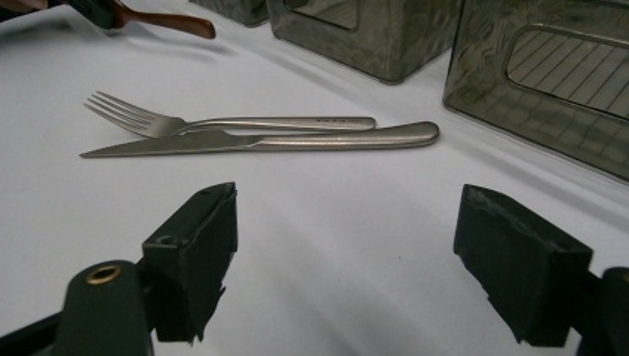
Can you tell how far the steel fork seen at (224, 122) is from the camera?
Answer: 21.9cm
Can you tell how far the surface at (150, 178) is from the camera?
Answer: 19.4cm
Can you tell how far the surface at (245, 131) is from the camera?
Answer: 21.5cm
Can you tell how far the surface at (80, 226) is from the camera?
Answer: 17.4cm
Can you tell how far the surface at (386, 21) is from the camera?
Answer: 20.4cm
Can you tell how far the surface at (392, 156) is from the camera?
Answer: 18.4cm
